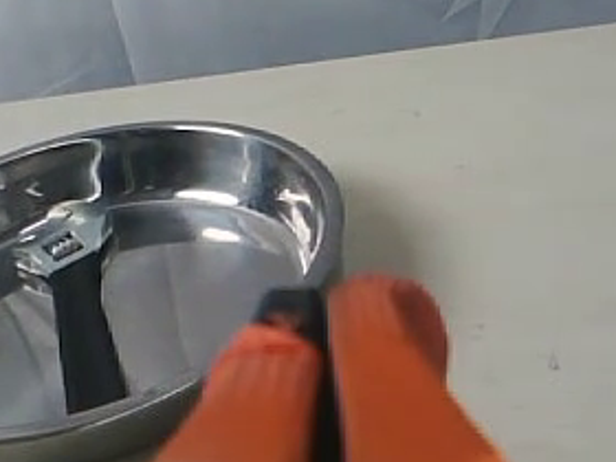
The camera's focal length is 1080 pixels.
Query: Find the distance between pixel (577, 80) and the camera. Use inches. Digits only.
Result: 24.0
Query: Between pixel (425, 254) and pixel (577, 80), how far is it? Use inches. Digits only.
Result: 7.2
Query: I need the actual distance from pixel (190, 25) to pixel (229, 106), not the on-screen one. Use inches. Digits only.
Result: 5.6
Query: Could you figure out which of pixel (236, 36) and pixel (394, 69) is farther away?
Result: pixel (236, 36)
Query: How far is pixel (394, 69) from pixel (236, 36)? Use inches. Digits only.
Result: 6.3
Query: I want to know how far pixel (190, 25) is from the camera. Use inches. Digits only.
Result: 30.6
